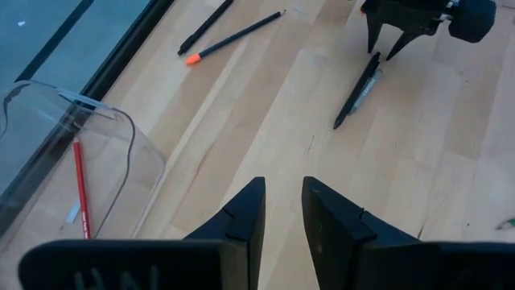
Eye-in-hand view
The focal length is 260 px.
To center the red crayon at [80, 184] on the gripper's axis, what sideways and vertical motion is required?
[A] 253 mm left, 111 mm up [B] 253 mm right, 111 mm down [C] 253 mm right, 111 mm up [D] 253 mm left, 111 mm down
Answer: D
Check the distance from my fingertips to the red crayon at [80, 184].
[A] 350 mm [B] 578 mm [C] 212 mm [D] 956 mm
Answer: A
